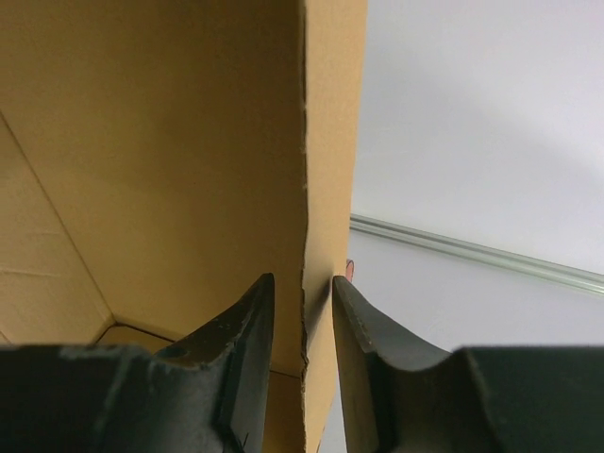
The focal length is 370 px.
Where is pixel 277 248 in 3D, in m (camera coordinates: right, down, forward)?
(-0.013, 0.009, 0.178)

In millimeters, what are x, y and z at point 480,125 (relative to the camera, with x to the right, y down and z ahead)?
(266, -160, 558)

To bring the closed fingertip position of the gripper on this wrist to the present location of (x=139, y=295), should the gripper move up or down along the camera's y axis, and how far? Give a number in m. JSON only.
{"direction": "down", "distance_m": 0.025}

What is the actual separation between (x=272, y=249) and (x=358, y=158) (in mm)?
560

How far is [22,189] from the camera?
200 mm

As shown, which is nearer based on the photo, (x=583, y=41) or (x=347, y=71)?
(x=347, y=71)

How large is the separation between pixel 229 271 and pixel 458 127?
1.655 feet

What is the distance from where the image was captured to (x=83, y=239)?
0.230m

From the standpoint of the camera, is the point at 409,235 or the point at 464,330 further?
the point at 409,235

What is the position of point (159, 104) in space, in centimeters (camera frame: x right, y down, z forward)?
(-5.9, -5.1, 14.8)

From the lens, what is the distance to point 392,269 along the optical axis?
2.452 ft

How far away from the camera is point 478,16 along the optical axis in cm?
44.8

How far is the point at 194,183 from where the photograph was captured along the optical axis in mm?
169

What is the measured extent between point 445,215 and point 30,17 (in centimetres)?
71.1

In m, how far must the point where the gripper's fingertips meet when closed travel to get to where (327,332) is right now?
0.030

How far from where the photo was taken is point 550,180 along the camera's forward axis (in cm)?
58.7

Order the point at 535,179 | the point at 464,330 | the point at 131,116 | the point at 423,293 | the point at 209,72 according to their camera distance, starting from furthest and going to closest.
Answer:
the point at 423,293, the point at 464,330, the point at 535,179, the point at 131,116, the point at 209,72

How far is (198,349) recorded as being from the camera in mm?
73

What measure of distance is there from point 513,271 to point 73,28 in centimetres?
78.3

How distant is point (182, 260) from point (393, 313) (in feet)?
1.817

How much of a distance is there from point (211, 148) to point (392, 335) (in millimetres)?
108

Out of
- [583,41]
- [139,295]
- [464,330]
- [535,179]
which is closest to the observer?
[139,295]

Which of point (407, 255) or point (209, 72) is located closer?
point (209, 72)

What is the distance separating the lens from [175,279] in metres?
0.223

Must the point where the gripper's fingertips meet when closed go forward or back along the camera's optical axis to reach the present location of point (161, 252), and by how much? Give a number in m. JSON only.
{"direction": "forward", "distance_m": 0.061}

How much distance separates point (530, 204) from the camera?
2.094 feet

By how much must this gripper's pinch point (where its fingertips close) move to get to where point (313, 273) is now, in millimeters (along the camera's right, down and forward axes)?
(4, -5, -25)
